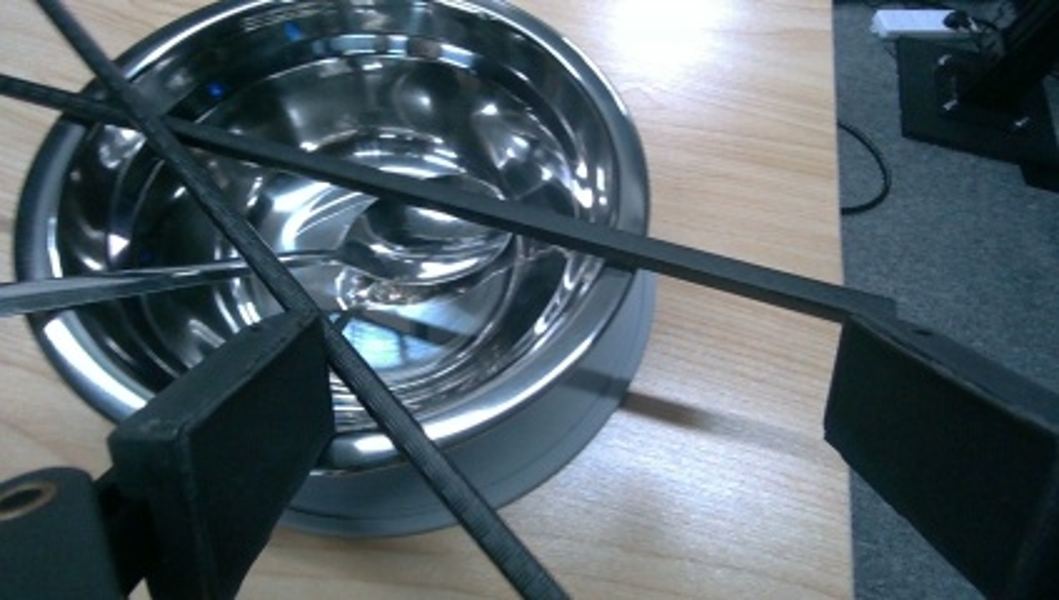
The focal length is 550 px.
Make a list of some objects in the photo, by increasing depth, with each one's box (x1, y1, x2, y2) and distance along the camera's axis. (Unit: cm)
metal spoon: [0, 250, 335, 318], 9.9 cm
stainless steel bowl: [15, 0, 652, 535], 12.4 cm
black metal stand: [897, 2, 1059, 192], 112.8 cm

